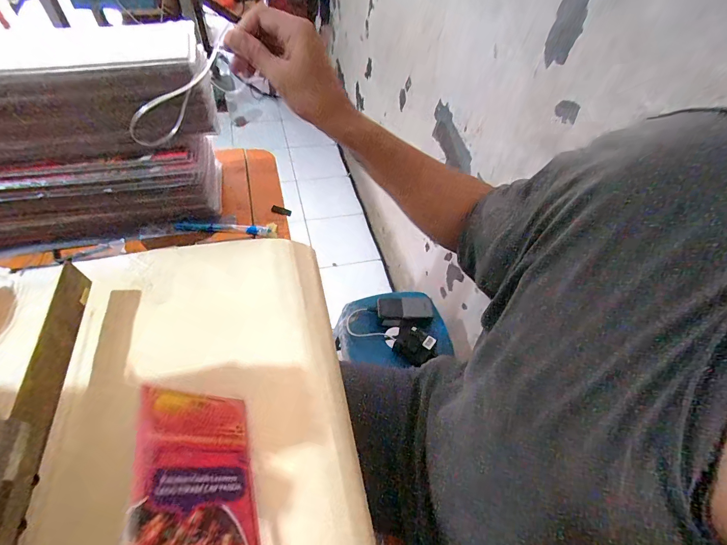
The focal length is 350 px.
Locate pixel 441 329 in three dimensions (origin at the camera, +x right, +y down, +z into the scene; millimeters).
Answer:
(185, 135, 826)

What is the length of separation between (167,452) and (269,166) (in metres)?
0.50

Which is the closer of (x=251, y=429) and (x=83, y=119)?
(x=251, y=429)

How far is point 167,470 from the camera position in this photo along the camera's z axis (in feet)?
0.86

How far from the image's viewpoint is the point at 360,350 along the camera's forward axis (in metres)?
0.81

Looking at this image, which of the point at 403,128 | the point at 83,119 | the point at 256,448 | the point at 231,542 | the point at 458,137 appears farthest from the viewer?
the point at 403,128

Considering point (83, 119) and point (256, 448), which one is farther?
point (83, 119)

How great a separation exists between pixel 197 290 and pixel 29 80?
0.871 feet

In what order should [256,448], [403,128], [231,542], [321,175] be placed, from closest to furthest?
[231,542] → [256,448] → [403,128] → [321,175]

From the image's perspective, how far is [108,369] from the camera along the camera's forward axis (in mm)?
385

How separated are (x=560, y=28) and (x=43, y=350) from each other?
760mm

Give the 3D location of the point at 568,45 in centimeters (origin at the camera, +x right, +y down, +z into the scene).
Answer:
(32.9, -36.5, 56.1)

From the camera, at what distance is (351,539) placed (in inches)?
12.20

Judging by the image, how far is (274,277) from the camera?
464 mm

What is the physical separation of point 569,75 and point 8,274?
2.811 feet

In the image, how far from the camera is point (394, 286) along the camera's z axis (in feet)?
5.04

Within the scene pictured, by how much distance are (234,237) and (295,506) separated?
0.34m

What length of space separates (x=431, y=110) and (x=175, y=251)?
0.83 metres

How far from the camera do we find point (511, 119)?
0.66m

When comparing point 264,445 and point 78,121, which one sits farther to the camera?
point 78,121

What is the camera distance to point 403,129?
1224 mm

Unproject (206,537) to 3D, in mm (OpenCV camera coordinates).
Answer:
(-114, 193, 254)

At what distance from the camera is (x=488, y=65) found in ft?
2.58
